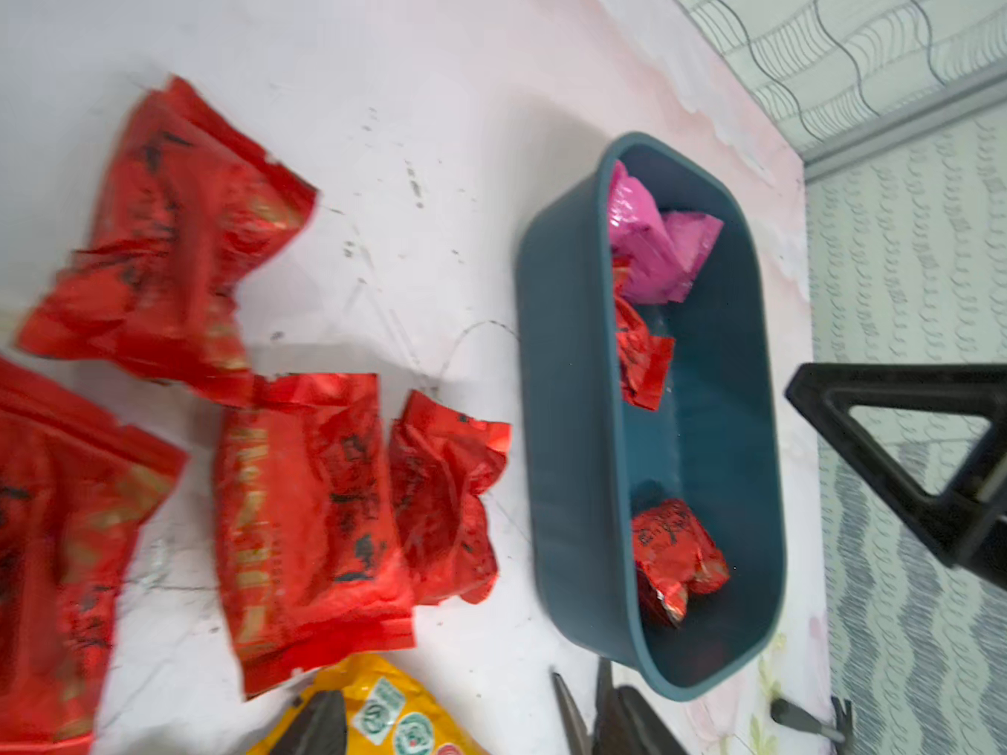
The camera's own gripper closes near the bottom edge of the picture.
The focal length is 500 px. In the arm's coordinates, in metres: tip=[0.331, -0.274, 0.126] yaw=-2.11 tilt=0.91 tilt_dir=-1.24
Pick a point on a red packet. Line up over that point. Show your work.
Red packet: at (313, 574)
Where the gripper would land: (319, 649)
Error right in the picture ≈ -0.004 m
Error up in the picture ≈ 0.021 m
Picture right, in the arm's axes = (cos(yaw), sin(yaw)) = (cos(-2.11), sin(-2.11)) = (-0.513, -0.858)
Picture up, in the arm's axes = (-sin(yaw), cos(yaw)) = (0.858, -0.513)
Move = error right × picture right + error up × picture up = -0.004 × (-0.513, -0.858) + 0.021 × (0.858, -0.513) = (0.020, -0.007) m
Goal = tip + move = (0.331, -0.274) + (0.020, -0.007) = (0.351, -0.281) m
Length of the move = √(0.020² + (-0.007)²) = 0.021 m
Lined up already (within 0.02 m)? 0.021 ≥ 0.02, so no
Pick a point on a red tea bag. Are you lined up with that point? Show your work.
Red tea bag: at (447, 450)
Where the gripper would land: (319, 649)
Error right in the picture ≈ 0.045 m
Error up in the picture ≈ 0.061 m
Picture right, in the arm's axes = (cos(yaw), sin(yaw)) = (cos(-2.11), sin(-2.11)) = (-0.513, -0.858)
Picture up, in the arm's axes = (-sin(yaw), cos(yaw)) = (0.858, -0.513)
Move = error right × picture right + error up × picture up = 0.045 × (-0.513, -0.858) + 0.061 × (0.858, -0.513) = (0.029, -0.070) m
Goal = tip + move = (0.331, -0.274) + (0.029, -0.070) = (0.360, -0.344) m
Length of the move = √(0.029² + (-0.070)²) = 0.076 m
Lined up (within 0.02 m)? 0.076 ≥ 0.02, so no
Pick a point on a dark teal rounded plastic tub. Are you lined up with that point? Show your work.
Dark teal rounded plastic tub: at (614, 456)
Where the gripper would land: (319, 649)
Error right in the picture ≈ 0.109 m
Error up in the picture ≈ 0.061 m
Picture right, in the arm's axes = (cos(yaw), sin(yaw)) = (cos(-2.11), sin(-2.11)) = (-0.513, -0.858)
Picture up, in the arm's axes = (-sin(yaw), cos(yaw)) = (0.858, -0.513)
Move = error right × picture right + error up × picture up = 0.109 × (-0.513, -0.858) + 0.061 × (0.858, -0.513) = (-0.004, -0.125) m
Goal = tip + move = (0.331, -0.274) + (-0.004, -0.125) = (0.327, -0.399) m
Length of the move = √((-0.004)² + (-0.125)²) = 0.125 m
Lined up (within 0.02 m)? 0.125 ≥ 0.02, so no
